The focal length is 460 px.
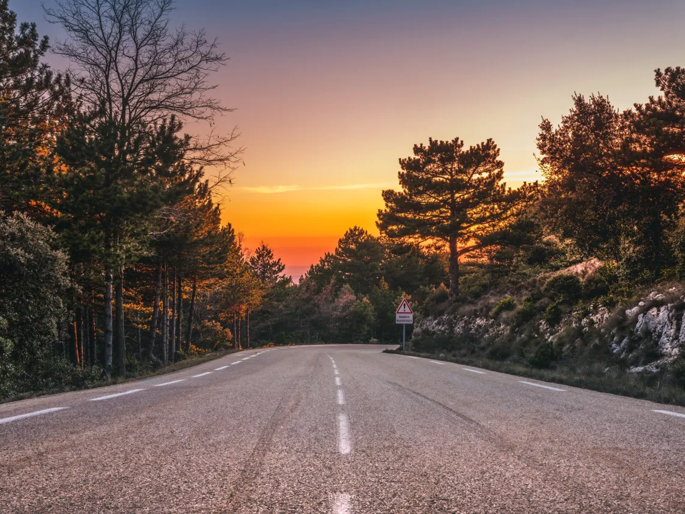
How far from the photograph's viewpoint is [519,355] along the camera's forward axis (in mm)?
19395

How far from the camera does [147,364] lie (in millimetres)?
24321

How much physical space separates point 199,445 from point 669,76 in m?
17.6

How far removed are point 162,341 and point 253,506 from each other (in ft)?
96.8

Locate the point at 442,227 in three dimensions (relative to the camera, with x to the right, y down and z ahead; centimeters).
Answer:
(739, -220, 3360)

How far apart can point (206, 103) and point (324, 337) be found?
213 ft

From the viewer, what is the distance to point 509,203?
33195 mm

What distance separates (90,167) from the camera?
1551 centimetres

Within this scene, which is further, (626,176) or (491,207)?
(491,207)

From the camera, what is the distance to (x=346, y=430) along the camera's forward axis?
16.6ft

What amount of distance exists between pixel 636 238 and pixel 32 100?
22016 mm

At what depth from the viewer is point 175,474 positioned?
11.2 ft

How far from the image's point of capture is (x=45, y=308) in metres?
14.2

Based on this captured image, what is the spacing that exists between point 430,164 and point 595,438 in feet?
103

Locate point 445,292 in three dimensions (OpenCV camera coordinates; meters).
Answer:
(8.53, 2.92, 37.63)

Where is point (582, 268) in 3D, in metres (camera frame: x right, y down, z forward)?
(10.65, 0.50, 20.26)

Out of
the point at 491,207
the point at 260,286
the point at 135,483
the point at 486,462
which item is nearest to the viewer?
the point at 135,483

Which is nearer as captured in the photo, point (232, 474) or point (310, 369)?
point (232, 474)

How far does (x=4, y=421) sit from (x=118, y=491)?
3.41 m

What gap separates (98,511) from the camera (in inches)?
108

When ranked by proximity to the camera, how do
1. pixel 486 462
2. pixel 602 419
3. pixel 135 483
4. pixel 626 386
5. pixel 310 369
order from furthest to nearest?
pixel 310 369 → pixel 626 386 → pixel 602 419 → pixel 486 462 → pixel 135 483

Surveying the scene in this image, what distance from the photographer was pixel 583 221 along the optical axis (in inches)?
691

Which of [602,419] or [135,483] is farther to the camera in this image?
[602,419]
